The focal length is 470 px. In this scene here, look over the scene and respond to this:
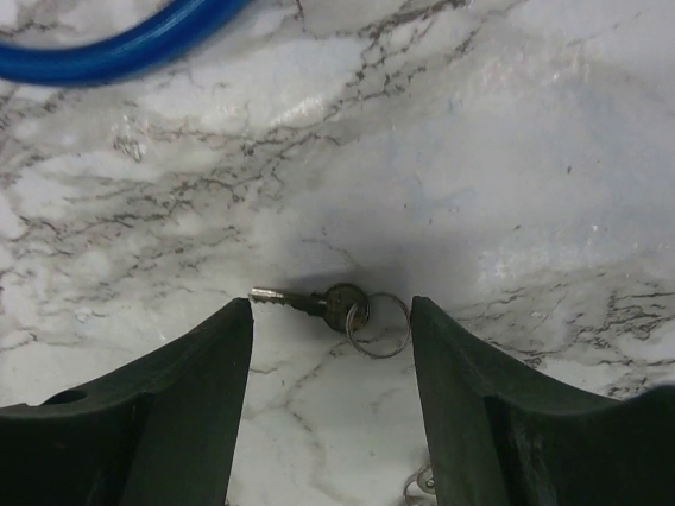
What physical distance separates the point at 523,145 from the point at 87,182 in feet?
0.496

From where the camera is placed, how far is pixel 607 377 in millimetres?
161

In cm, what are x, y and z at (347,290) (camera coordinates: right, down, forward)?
(0.4, 1.3, 16.6)

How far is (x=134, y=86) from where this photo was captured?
15.8cm

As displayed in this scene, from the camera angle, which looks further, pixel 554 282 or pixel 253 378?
pixel 253 378

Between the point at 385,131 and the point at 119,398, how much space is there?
0.111m

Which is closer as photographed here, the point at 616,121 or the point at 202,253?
the point at 616,121

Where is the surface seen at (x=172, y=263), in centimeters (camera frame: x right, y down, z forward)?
(-6.0, 0.4, 17.3)

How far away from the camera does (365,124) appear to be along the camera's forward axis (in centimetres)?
15.1

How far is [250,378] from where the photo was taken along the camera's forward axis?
0.180 meters

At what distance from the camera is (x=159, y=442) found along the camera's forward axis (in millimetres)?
77

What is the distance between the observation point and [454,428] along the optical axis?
0.092m

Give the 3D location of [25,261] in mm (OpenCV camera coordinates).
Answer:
(-120, 3, 181)

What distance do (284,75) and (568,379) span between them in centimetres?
14.3

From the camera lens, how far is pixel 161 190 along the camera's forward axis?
0.166 meters

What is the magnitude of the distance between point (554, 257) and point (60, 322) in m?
0.186

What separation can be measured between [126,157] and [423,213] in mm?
105

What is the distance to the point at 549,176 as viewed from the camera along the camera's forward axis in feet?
0.481

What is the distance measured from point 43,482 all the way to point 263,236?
0.116 meters

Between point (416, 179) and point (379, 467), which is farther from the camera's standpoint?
point (379, 467)

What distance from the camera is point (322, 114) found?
152mm
